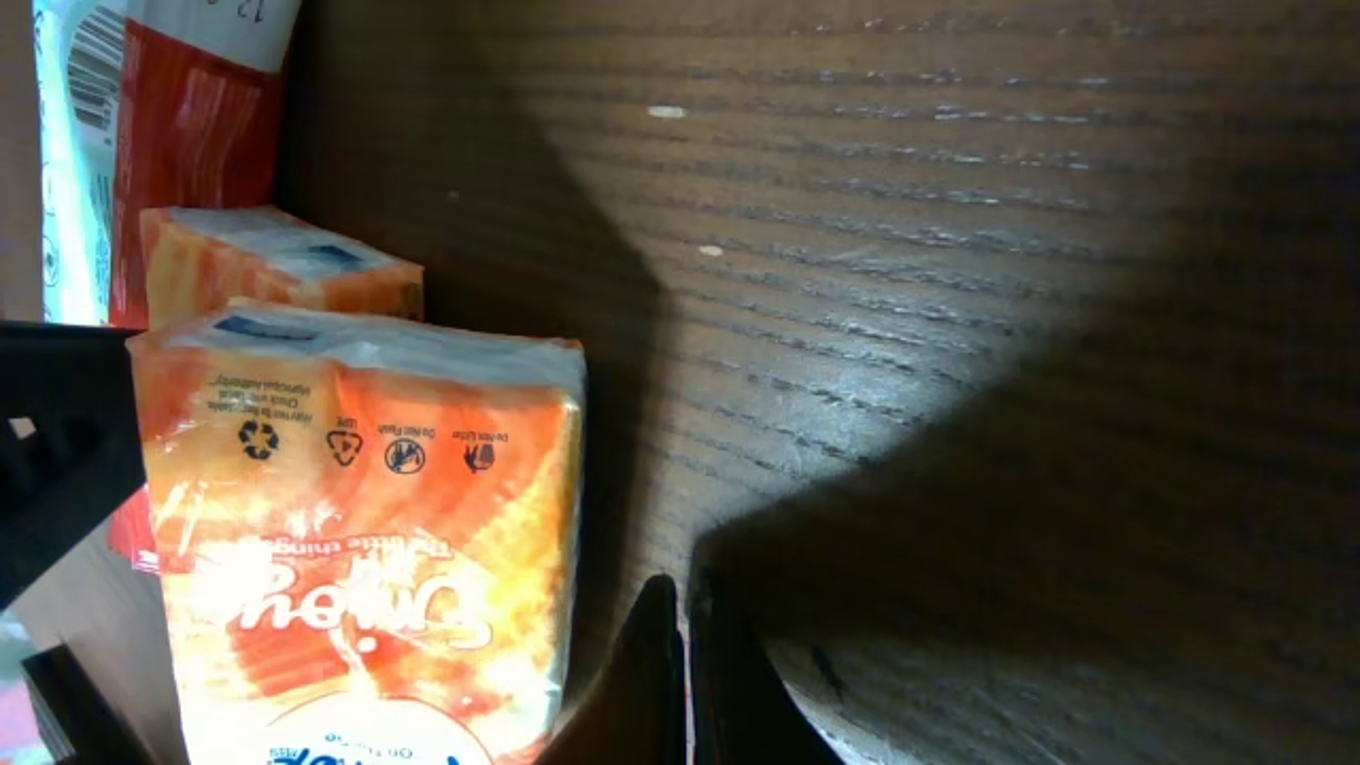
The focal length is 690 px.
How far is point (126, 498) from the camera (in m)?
0.11
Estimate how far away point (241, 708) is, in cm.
9.3
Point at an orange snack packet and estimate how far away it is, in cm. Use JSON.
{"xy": [362, 438], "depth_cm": 8.0}
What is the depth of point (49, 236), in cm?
17.0
